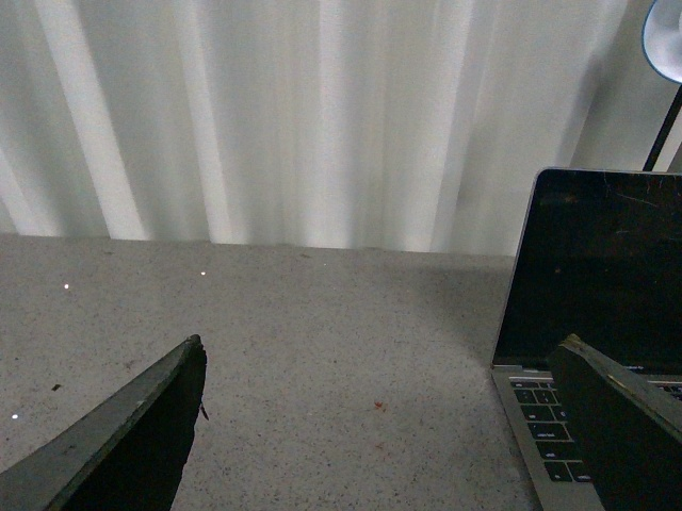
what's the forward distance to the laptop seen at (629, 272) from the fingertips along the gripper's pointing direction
About 0.245 m, forward only.
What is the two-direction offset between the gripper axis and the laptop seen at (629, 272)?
It's 0.250 m right and 0.128 m down.
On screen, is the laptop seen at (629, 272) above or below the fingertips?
The laptop seen at (629, 272) appears above the fingertips in the picture.
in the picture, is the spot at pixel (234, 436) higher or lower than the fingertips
The spot at pixel (234, 436) is lower in the picture.
